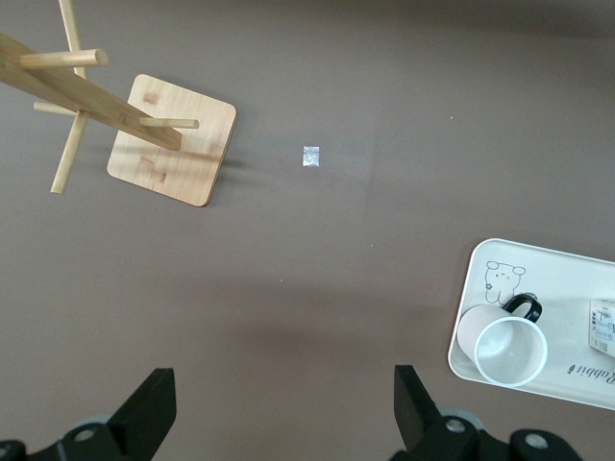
The horizontal offset in the image from the tool tip to the small pale scrap is 10 millimetres right.
In its own frame, the gripper should go toward the wooden peg near column 190, row 124 by 126 millimetres left and 164 millimetres up.
Only counting the approach direction, the wooden peg near column 190, row 124 is forward of the fingertip plane by 271 millimetres.
